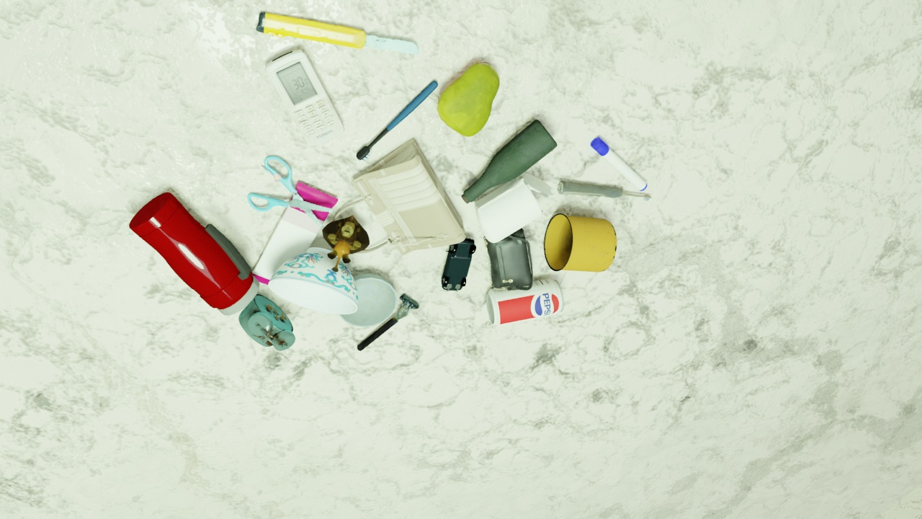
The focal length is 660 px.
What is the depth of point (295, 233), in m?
1.063
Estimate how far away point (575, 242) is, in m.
1.127
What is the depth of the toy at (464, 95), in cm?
99.0
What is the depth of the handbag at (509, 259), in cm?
116.8
